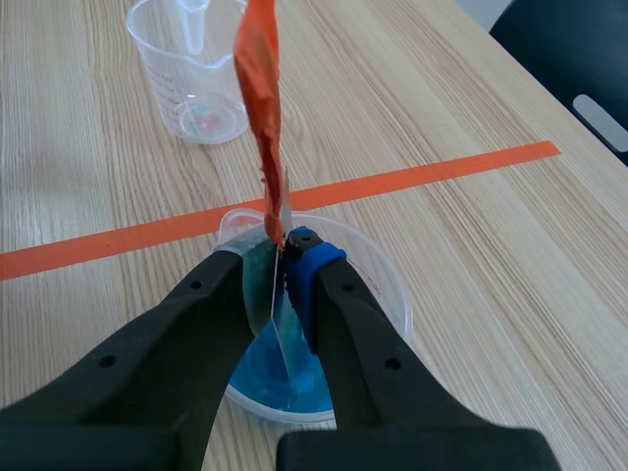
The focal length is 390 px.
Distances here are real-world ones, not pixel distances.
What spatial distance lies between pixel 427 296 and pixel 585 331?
121mm

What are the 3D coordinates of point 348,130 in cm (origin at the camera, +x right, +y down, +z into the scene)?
(2.6, -9.4, 35.3)

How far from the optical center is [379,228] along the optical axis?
0.980 feet

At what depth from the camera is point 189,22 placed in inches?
11.63

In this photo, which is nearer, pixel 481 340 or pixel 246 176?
pixel 481 340

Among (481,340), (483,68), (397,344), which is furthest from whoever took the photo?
(483,68)

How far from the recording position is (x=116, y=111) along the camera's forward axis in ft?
1.061

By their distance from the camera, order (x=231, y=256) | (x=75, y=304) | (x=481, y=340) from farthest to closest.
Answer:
(x=481, y=340), (x=75, y=304), (x=231, y=256)

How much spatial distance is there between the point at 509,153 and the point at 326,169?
0.186m

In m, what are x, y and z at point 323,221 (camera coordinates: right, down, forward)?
(0.002, -0.009, 0.292)

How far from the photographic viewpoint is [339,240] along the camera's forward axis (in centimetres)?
28.7

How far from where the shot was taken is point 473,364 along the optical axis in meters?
0.251

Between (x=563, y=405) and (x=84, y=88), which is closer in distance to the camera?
(x=563, y=405)

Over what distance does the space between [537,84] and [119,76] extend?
0.449m

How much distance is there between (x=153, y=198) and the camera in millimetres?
283

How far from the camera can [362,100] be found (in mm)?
379

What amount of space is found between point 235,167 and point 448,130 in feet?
0.692

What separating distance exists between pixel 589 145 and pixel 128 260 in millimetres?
447

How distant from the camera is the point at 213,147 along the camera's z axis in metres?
0.318

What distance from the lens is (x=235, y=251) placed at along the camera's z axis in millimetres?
102

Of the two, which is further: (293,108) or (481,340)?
(293,108)

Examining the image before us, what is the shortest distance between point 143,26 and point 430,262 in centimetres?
26.6

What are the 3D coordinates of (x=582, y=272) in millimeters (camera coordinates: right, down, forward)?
(211, 31, 306)
